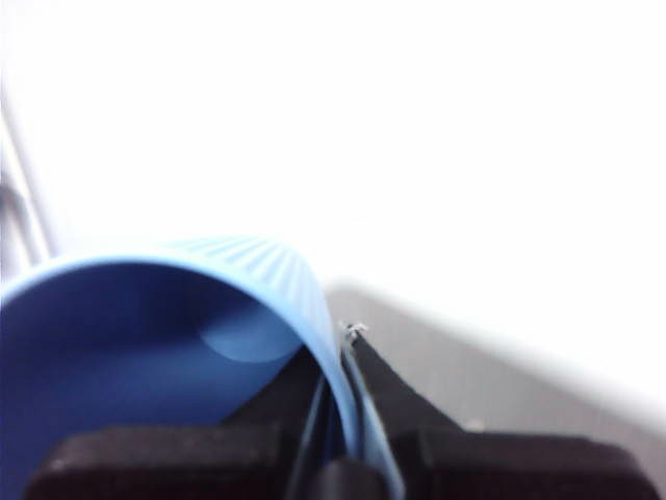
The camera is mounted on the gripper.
Of the two, the point at (362, 43) and the cup wall seen at (165, 344), which one is farther back?

Given the point at (362, 43) and the cup wall seen at (165, 344), the farther one from the lens is the point at (362, 43).

So how far away from us is the point at (221, 351) in this picture in cm?

The z-distance from the camera to the point at (221, 351) is 20.9 cm.

the camera and the point at (392, 216) less than 100 cm apart? True or false?

true

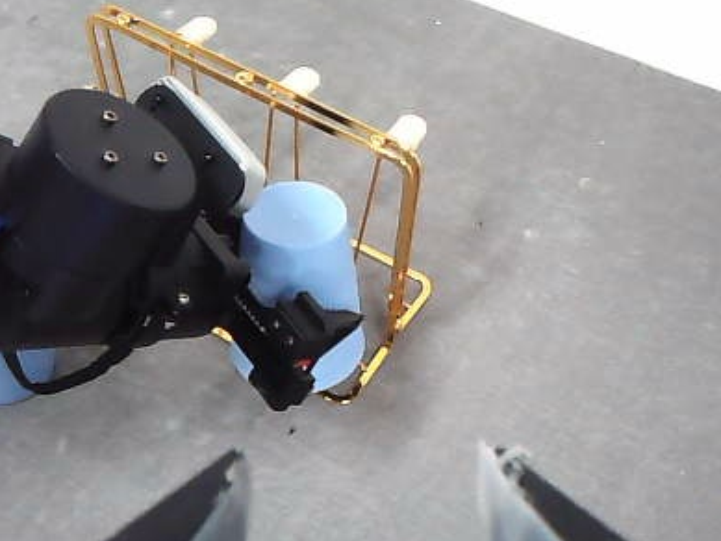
Of the two, the rack seen at (404, 221) and the point at (653, 121), which one is farther back?

Given the rack seen at (404, 221) and the point at (653, 121), the farther one from the lens is the point at (653, 121).

So how far away from us is the held cup seen at (303, 247) in this picture in cm?

The z-distance from the camera to the held cup seen at (303, 247) is 39.3 cm.

the camera and the point at (440, 113) less than 200 cm apart? True or false?

true

